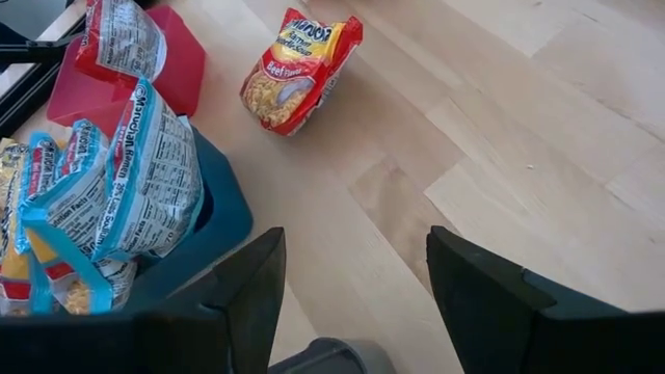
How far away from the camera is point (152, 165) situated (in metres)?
0.245

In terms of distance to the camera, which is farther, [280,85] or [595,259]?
[280,85]

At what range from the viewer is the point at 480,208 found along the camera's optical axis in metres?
0.258

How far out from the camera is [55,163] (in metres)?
0.282

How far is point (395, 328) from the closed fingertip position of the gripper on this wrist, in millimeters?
176

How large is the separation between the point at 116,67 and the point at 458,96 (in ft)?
1.020

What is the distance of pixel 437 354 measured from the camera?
0.784 feet

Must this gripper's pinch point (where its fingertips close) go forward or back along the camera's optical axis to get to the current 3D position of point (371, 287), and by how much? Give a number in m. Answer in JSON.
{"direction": "forward", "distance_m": 0.162}

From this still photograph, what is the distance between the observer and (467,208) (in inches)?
10.31

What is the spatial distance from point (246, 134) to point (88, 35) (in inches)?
6.41

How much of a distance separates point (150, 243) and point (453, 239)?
216 millimetres

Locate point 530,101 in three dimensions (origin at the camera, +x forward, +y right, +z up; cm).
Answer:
(26.8, 15.9, 6.8)

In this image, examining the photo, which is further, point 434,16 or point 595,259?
point 434,16

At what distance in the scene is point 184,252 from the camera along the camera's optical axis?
0.902 feet

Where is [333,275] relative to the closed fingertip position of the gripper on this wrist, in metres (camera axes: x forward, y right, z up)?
(0.177, -0.009, -0.058)

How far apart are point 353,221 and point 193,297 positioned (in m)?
0.237

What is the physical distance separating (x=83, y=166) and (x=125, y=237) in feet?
0.197

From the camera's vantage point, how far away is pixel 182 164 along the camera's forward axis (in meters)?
0.263

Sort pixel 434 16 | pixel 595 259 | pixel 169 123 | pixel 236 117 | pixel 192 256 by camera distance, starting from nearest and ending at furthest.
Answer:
pixel 595 259
pixel 169 123
pixel 192 256
pixel 434 16
pixel 236 117

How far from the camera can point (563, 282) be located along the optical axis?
0.224m

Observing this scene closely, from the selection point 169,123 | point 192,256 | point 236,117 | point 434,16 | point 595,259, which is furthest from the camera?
point 236,117

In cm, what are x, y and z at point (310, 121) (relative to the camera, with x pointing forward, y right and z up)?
(34.5, -2.2, 6.7)

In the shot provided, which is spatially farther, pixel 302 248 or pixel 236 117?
pixel 236 117

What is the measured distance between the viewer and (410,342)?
0.248 m

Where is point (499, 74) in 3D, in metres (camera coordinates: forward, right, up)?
(0.284, 0.142, 0.095)

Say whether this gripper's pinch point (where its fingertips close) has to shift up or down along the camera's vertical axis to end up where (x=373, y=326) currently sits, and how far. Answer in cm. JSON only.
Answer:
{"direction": "down", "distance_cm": 9.1}

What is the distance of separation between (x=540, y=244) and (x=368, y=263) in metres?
0.127
